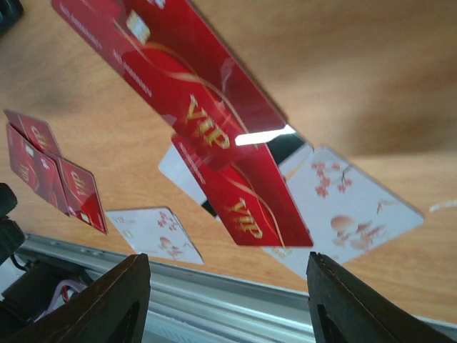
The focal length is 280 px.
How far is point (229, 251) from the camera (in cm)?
19.7
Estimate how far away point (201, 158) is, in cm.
15.3
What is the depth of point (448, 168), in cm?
10.0
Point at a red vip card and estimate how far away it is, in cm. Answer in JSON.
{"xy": [36, 130], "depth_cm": 22.1}
